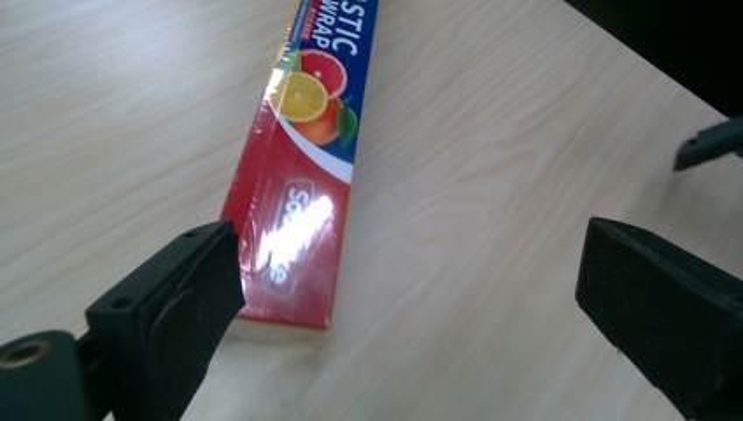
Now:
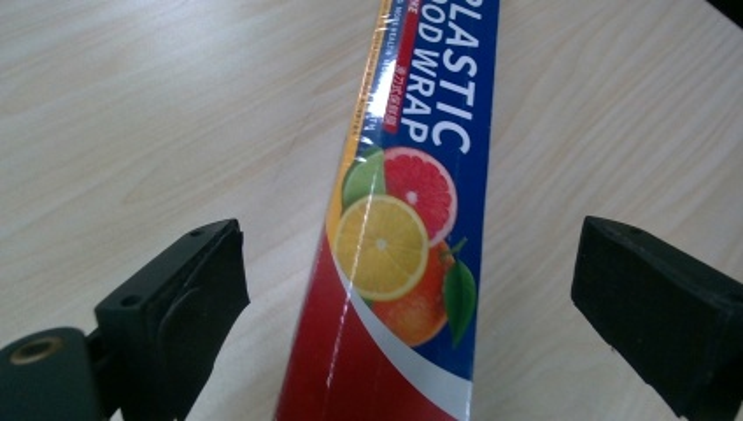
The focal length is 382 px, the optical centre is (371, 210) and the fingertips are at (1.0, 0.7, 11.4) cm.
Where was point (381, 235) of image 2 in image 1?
[297, 91]
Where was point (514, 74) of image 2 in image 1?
[411, 39]
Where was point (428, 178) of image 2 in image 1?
[328, 65]
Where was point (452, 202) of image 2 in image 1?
[344, 78]
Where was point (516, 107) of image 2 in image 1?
[412, 60]
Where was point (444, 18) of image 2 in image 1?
out of view
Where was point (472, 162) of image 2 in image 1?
[358, 60]
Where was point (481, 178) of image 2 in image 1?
[363, 68]
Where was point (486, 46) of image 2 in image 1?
[371, 2]
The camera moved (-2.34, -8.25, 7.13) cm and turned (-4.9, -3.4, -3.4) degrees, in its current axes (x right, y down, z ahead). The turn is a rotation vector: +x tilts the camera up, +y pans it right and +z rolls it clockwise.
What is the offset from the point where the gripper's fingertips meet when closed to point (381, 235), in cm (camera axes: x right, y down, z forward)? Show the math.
Same point in image 1: (297, 91)
Lens distortion: small
With the camera's turn undone = (297, 91) rotated by (4.9, 3.4, 3.4) degrees = (327, 52)
Shift in y = 52 − 235 = -183 px
Pixels from centre = 52 − 210 = -158 px
Depth = (focal length × move down − pixels from centre × move ahead) / shift = (382 × (-8.25) − (-158) × 7.13) / (-183) = (-3151.5 − (-1126.54)) / (-183) = -2024.96 / (-183) = 11.1 cm
Right of the camera = (x − centre x) × depth / focal length = (381 − 371) × 11.1 / 382 = 0.3 cm
Down from the camera = (y − centre y) × depth / focal length = (235 − 210) × 11.1 / 382 = 0.7 cm
From the fingertips = (right, down, depth) − fingertips = (0.3, 0.7, 11.1) − (1.0, 0.7, 11.4) = (-0.7, 0.0, -0.3) cm
Between the fingers? yes
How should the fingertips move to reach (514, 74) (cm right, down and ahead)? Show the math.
Same point in image 1: (411, 39)
Lens distortion: small
With the camera's turn undone = (411, 39) rotated by (4.9, 3.4, 3.4) degrees = (448, 0)
Shift in y = 0 − 74 = -74 px
Pixels from centre = 0 − 210 = -210 px
Depth = (focal length × move down − pixels from centre × move ahead) / shift = (382 × (-8.25) − (-210) × 7.13) / (-74) = (-3151.5 − (-1497.3)) / (-74) = -1654.2 / (-74) = 22.4 cm
Right of the camera = (x − centre x) × depth / focal length = (514 − 371) × 22.4 / 382 = 8.4 cm
Down from the camera = (y − centre y) × depth / focal length = (74 − 210) × 22.4 / 382 = -8.0 cm
From the fingertips = (right, down, depth) − fingertips = (8.4, -8.0, 22.4) − (1.0, 0.7, 11.4) = (7.4, -8.7, 11.0) cm
Between the fingers? no
